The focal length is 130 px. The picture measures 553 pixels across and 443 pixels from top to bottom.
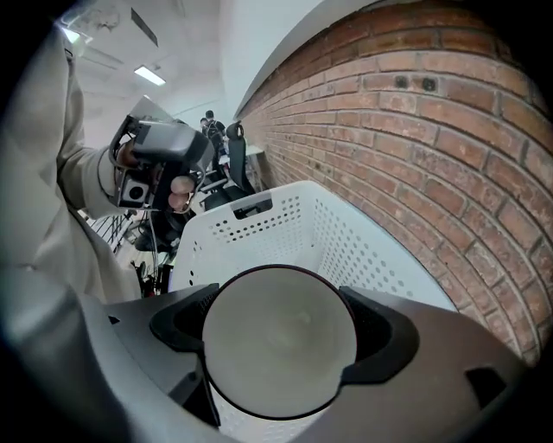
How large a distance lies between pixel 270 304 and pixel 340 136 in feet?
1.873

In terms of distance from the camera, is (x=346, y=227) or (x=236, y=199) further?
(x=236, y=199)

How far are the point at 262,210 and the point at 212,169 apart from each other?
5.926 ft

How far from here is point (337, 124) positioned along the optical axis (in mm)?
399

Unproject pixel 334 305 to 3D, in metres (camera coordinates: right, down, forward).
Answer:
(0.039, 0.053, 0.073)

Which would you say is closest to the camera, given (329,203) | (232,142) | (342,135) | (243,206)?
(329,203)

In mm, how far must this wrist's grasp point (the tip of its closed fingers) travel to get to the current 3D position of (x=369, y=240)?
131

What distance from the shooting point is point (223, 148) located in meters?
1.873

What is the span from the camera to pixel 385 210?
13.61 inches

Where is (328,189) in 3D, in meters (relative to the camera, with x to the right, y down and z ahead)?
(0.273, -0.175, 0.627)

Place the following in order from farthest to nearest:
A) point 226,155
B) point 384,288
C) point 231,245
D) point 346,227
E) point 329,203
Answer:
point 226,155
point 231,245
point 329,203
point 346,227
point 384,288

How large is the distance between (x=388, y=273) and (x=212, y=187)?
1210 millimetres

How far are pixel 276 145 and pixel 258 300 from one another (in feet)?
4.226

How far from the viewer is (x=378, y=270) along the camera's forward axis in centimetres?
13.1

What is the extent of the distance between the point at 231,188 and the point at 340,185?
135.3 centimetres

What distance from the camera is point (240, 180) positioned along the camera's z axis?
125.4 cm

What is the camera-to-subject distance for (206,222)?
0.747ft

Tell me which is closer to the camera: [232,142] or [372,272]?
[372,272]

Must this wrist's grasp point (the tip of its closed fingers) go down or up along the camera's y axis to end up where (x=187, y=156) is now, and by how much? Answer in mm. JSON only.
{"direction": "up", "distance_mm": 103}

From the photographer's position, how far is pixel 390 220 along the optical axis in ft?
1.104

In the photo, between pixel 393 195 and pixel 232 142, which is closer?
pixel 393 195

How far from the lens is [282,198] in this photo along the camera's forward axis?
25.4 cm

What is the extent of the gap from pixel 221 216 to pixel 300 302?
8.03 inches

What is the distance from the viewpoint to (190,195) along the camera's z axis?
5.44 inches

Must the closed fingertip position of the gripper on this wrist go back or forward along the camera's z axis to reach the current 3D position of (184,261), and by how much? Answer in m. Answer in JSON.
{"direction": "forward", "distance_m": 0.057}

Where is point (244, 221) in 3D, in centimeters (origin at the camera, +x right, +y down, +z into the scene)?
(-6.0, -0.5, 25.6)

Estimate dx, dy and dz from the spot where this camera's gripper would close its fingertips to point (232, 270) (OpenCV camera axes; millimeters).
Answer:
(-100, 63, 205)
